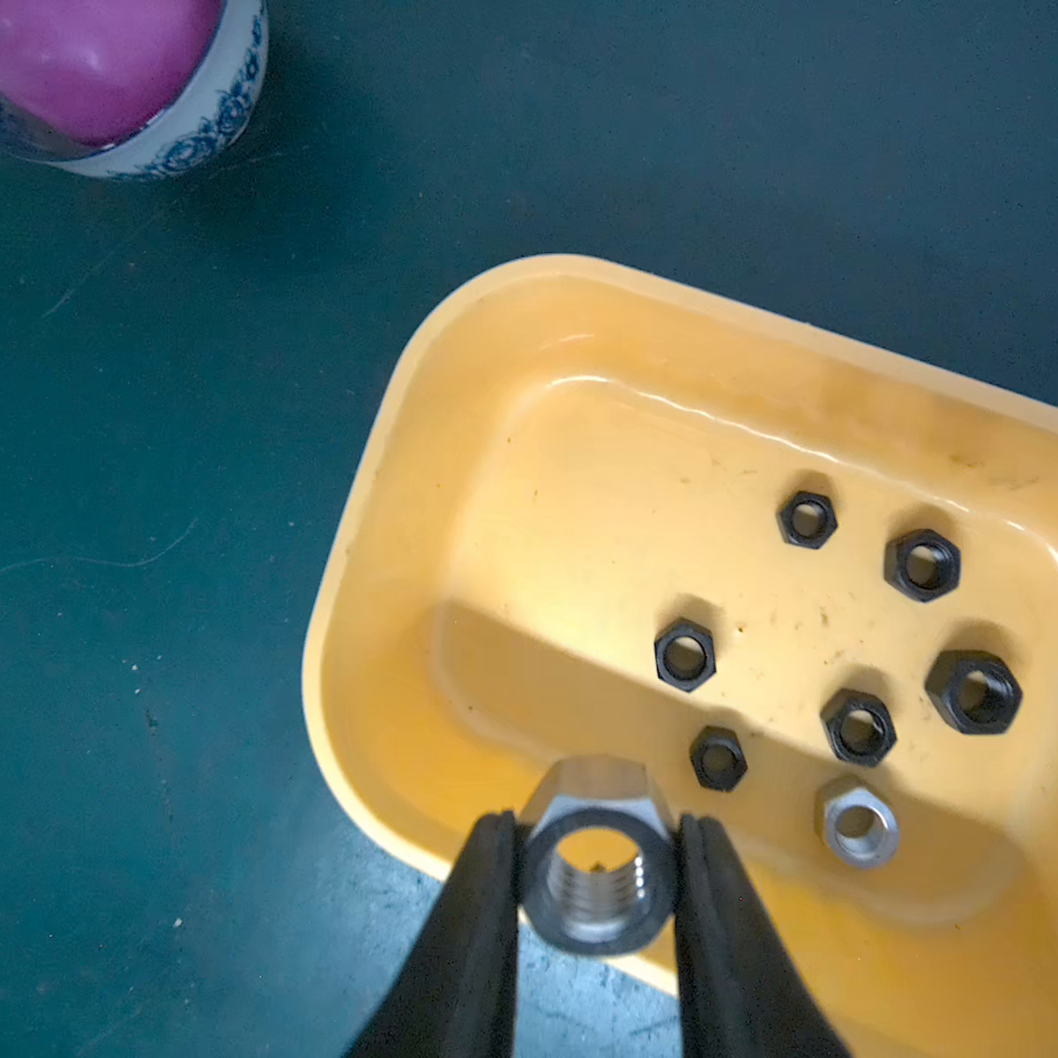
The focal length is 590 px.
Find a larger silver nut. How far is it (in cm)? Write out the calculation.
Pixel: (598, 912)
Endpoints: (522, 855), (674, 855)
Span in the image = 674 - 522 = 152 px
Real span ≈ 2.2 cm
Distance = focal length · real span / span in the image = 590 · 2.2 / 152 = 8.5 cm
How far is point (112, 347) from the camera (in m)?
0.26
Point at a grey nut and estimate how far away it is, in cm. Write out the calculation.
Pixel: (974, 692)
Endpoints: (973, 650), (973, 734)
Span in the image = 734 - 650 = 84 px
Real span ≈ 2.7 cm
Distance = focal length · real span / span in the image = 590 · 2.7 / 84 = 19.0 cm
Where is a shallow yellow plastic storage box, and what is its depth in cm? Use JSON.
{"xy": [609, 416], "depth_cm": 22.9}
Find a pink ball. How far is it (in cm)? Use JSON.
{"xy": [86, 63], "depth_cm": 18.5}
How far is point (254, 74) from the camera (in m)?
0.22
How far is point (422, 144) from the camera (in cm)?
24.9
